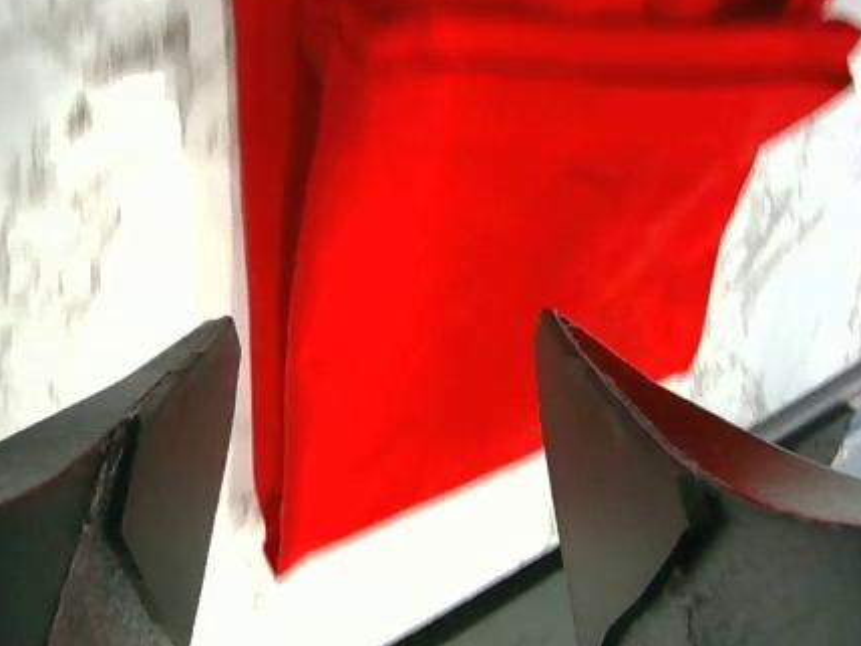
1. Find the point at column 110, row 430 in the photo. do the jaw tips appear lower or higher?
higher
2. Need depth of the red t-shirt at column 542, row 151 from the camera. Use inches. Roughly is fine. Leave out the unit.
9
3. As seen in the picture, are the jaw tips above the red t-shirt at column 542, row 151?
no
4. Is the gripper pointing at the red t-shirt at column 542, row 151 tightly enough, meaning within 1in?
no
